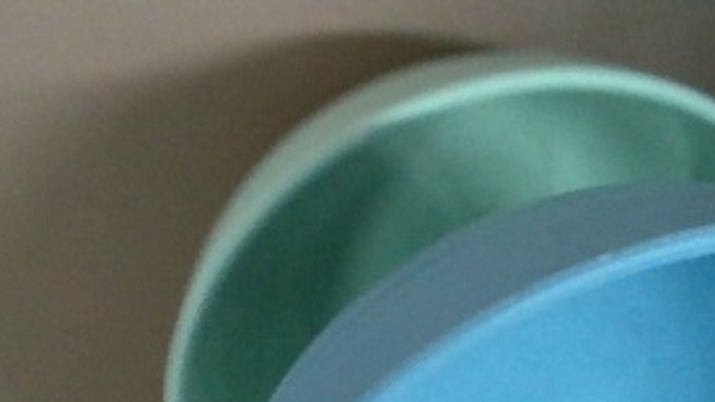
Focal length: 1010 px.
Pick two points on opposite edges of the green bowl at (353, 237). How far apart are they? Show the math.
Physical size ≈ 11.4 cm
Edge pixels: (166, 372), (679, 86)
Size in pixels = √((679 - 166)² + (372 - 86)²) = 587 px
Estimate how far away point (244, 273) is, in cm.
22.0
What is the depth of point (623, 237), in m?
0.121
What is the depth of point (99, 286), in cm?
23.5
